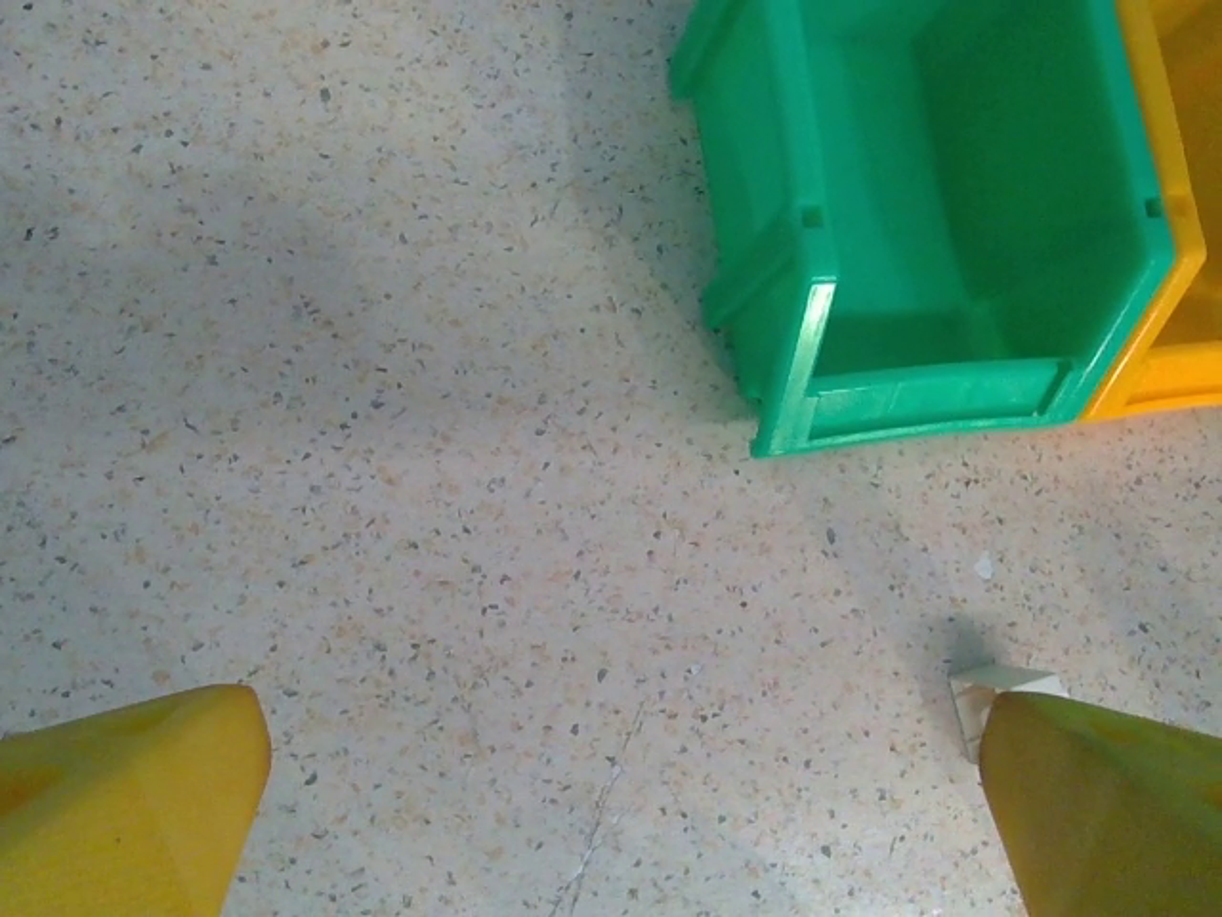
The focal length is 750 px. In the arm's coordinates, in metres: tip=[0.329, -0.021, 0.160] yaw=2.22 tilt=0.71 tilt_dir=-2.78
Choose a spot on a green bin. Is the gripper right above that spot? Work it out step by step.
Green bin: at (917, 392)
Where the gripper would land: (510, 657)
Gap right in the picture: about 0.124 m
Gap up in the picture: about 0.084 m
Picture right, in the arm's axes = (cos(yaw), sin(yaw)) = (cos(2.22), sin(2.22)) = (-0.605, 0.797)
Picture up, in the arm's axes = (-sin(yaw), cos(yaw)) = (-0.797, -0.605)
Move = gap right * picture right + gap up * picture up = 0.124 * (-0.605, 0.797) + 0.084 * (-0.797, -0.605) = (-0.142, 0.048) m
Goal = tip + move = (0.329, -0.021) + (-0.142, 0.048) = (0.187, 0.027) m
Length of the move = sqrt((-0.142)^2 + 0.048^2) = 0.150 m
Lined up (within 0.02 m)? 0.150 >= 0.02, so no
